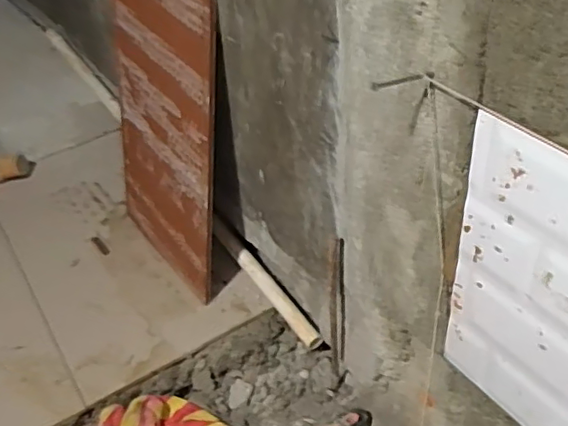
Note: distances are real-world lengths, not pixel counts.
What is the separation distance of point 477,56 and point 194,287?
0.558 metres

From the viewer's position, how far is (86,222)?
97.3 cm

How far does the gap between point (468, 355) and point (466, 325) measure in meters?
0.033

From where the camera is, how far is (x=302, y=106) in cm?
54.3

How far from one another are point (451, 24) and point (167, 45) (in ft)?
1.390

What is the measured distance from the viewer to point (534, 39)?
312 mm

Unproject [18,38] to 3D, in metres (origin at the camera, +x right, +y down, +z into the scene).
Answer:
(-0.558, -0.370, 1.353)

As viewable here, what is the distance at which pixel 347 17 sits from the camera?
43.5cm

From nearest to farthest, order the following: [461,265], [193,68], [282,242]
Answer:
[461,265]
[193,68]
[282,242]

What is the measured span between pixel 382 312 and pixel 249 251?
1.025 feet

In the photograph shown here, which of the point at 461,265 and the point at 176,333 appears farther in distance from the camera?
the point at 176,333

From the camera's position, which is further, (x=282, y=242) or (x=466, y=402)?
(x=282, y=242)

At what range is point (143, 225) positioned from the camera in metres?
0.926

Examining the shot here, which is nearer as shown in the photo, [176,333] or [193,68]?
[193,68]

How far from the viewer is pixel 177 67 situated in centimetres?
68.5

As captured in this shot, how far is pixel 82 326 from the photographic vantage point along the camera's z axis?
0.804m

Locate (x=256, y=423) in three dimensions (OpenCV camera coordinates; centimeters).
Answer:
(-3.2, 26.5, 74.6)

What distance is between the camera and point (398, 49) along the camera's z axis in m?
0.402

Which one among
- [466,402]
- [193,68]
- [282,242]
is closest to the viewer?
[466,402]

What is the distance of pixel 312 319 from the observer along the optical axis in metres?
0.777

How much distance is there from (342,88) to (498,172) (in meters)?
0.164

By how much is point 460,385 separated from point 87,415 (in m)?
0.453

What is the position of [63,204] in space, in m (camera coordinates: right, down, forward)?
(-0.350, -0.012, 1.005)
